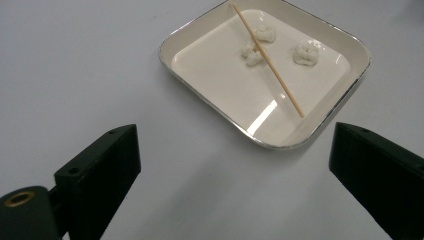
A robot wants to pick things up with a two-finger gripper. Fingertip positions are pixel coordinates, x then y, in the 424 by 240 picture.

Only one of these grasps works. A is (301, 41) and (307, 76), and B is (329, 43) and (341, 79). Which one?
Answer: A

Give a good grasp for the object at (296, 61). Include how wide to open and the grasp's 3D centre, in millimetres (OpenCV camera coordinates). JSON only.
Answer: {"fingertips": [[282, 49], [327, 67]], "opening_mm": 45, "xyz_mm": [89, -60, 210]}

